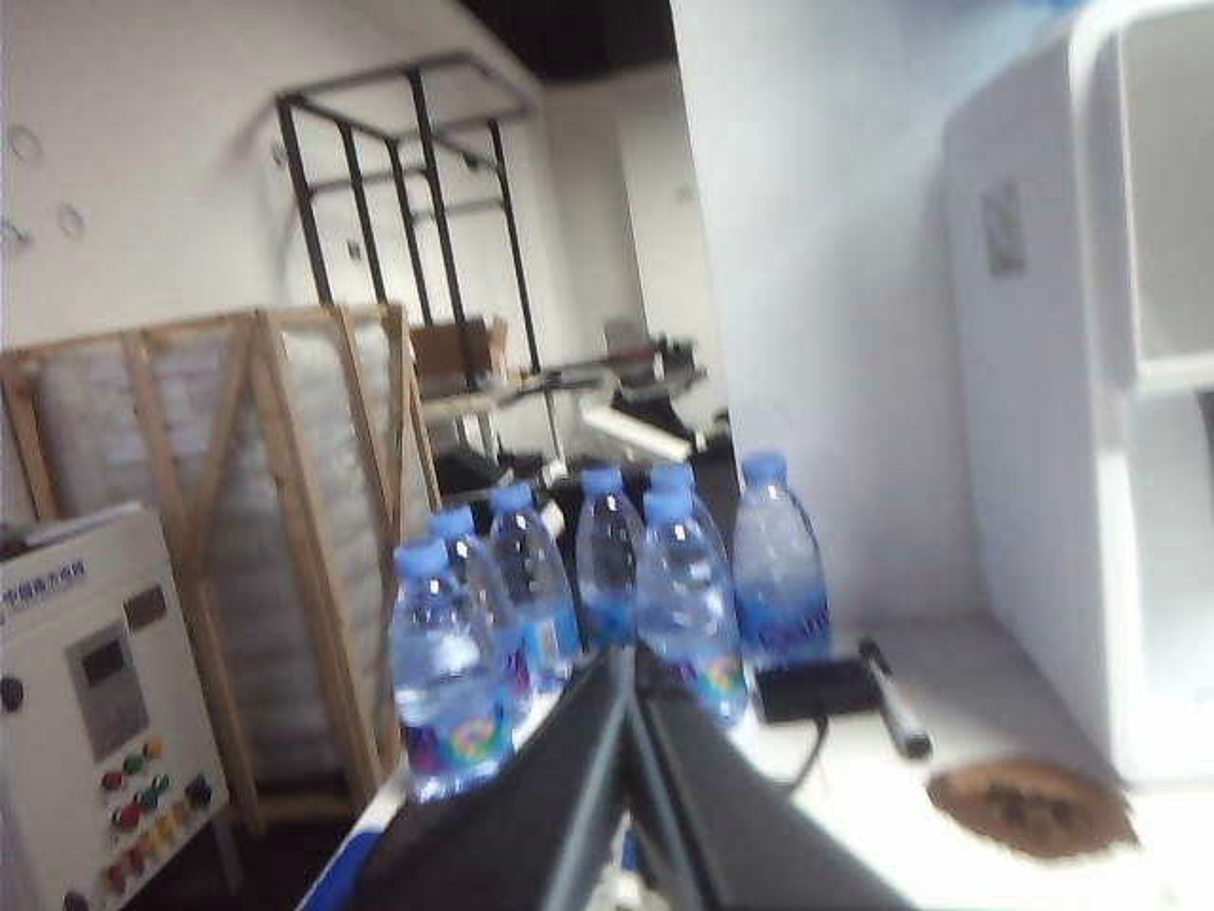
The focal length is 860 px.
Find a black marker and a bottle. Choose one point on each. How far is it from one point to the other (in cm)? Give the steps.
Black marker: pixel (913, 741), depth ≈ 51.1 cm
Bottle: pixel (444, 674), depth ≈ 52.7 cm
Difference across the image ≈ 28.3 cm
Depth difference = 52.7 - 51.1 = 1.6 cm
Total distance = √(difference across the image² + depth difference²) = √(28.3² + 1.6²) = 28.3 cm
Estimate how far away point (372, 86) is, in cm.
368.9
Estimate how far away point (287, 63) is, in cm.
325.4
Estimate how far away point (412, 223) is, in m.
3.83
